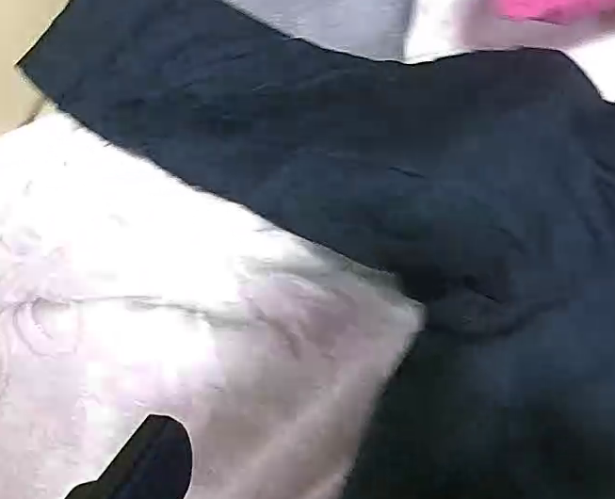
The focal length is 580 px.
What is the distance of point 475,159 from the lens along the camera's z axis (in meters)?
0.229

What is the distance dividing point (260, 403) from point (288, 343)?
0.030 metres

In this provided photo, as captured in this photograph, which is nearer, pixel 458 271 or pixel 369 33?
pixel 458 271

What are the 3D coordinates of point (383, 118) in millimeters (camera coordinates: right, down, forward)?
(35, -62, 268)

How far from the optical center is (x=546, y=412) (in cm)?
17.9

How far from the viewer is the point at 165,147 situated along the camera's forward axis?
0.335 m

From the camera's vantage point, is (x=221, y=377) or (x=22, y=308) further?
(x=22, y=308)

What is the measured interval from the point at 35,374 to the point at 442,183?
0.673 feet

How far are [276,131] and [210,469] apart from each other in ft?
0.557

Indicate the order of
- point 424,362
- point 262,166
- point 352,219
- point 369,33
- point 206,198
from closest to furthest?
1. point 424,362
2. point 352,219
3. point 262,166
4. point 206,198
5. point 369,33

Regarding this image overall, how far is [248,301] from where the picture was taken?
10.30 inches

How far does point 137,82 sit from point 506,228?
26.7cm

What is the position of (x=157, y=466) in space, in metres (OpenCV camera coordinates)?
(-0.028, 0.038, 0.097)

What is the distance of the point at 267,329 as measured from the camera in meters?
0.247

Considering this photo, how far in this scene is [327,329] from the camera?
243mm

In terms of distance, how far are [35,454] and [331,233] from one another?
0.534 feet

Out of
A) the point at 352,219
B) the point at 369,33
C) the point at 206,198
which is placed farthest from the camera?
the point at 369,33

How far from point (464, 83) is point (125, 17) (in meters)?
0.255

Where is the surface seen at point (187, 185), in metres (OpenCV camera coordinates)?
(-0.071, -0.036, 0.334)

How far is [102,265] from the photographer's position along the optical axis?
0.968 ft

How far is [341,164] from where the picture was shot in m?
0.250

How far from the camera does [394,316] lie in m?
0.241

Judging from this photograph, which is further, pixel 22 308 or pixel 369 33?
pixel 369 33
